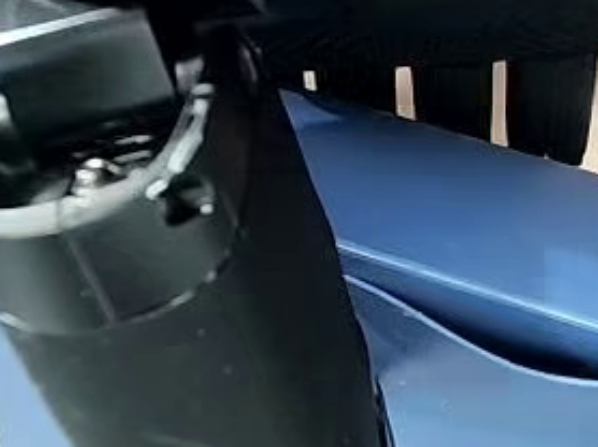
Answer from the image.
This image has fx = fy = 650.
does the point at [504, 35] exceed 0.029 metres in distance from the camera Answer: yes
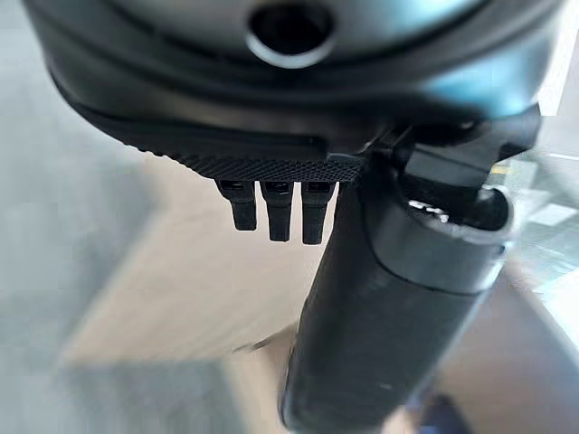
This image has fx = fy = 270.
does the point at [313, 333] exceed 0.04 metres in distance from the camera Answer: yes
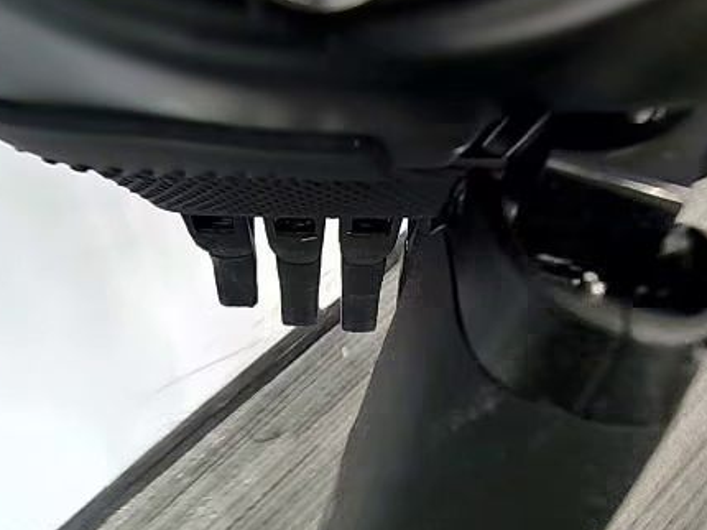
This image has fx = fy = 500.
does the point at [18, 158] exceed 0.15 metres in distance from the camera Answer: yes
